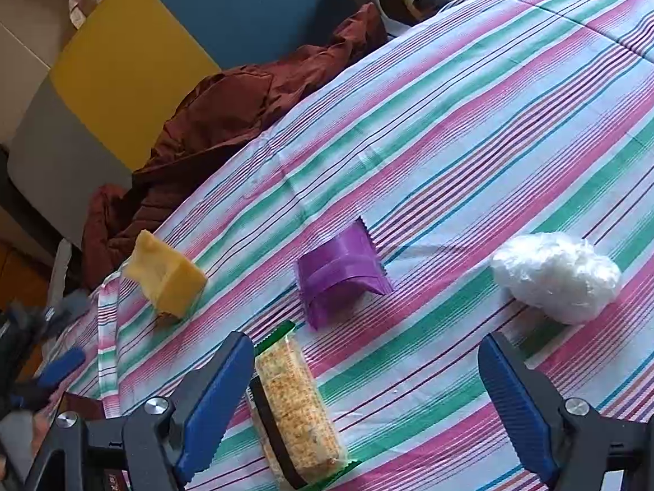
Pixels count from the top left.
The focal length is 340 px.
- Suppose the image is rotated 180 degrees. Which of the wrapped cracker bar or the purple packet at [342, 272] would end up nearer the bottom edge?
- The purple packet
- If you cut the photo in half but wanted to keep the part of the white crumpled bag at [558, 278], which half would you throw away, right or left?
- Left
